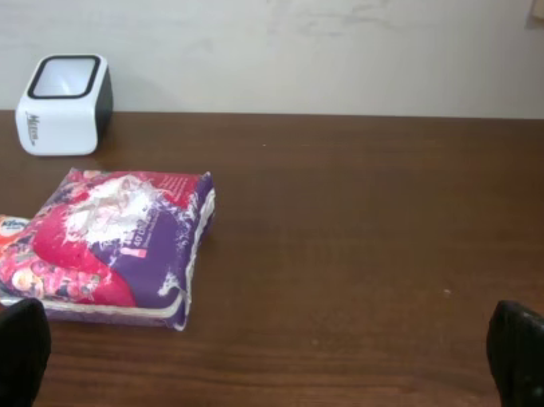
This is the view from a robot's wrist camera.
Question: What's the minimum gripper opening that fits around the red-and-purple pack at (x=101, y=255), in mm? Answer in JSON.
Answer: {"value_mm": 119}

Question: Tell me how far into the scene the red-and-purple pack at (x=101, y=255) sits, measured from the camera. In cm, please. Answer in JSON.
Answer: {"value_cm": 28}

